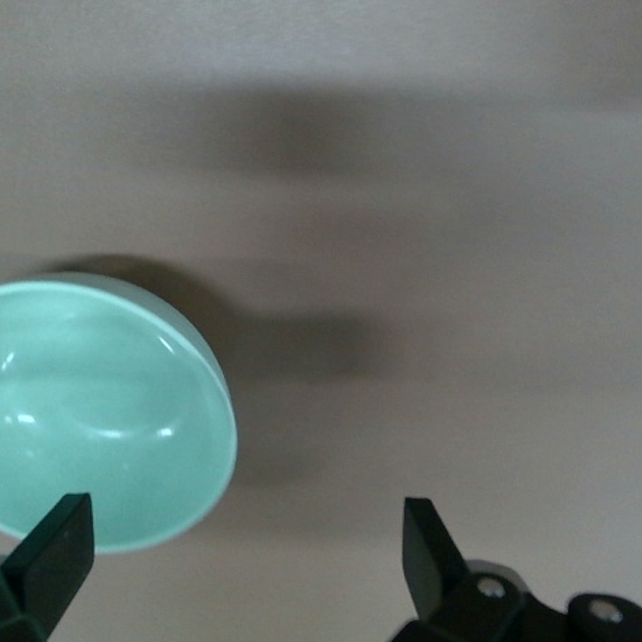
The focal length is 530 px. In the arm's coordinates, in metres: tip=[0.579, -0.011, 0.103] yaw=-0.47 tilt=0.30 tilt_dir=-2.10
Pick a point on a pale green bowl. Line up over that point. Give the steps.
Pale green bowl: pixel (52, 385)
Spot straight below the gripper: (267, 349)
Offset right in the image ~ -0.106 m
Offset up in the image ~ -0.015 m
Image right, in the arm's axes = (cos(yaw), sin(yaw)) = (cos(-0.47), sin(-0.47)) = (0.892, -0.453)
Image up, in the arm's axes = (-sin(yaw), cos(yaw)) = (0.453, 0.892)
Move = offset right * image right + offset up * image up = -0.106 * (0.892, -0.453) + (-0.015) * (0.453, 0.892) = (-0.101, 0.035) m
New position = tip + move = (0.579, -0.011) + (-0.101, 0.035) = (0.478, 0.024) m
Length of the move = sqrt((-0.101)**2 + 0.035**2) = 0.107 m
Lined up to begin with (within 0.02 m)? 0.107 >= 0.02, so no
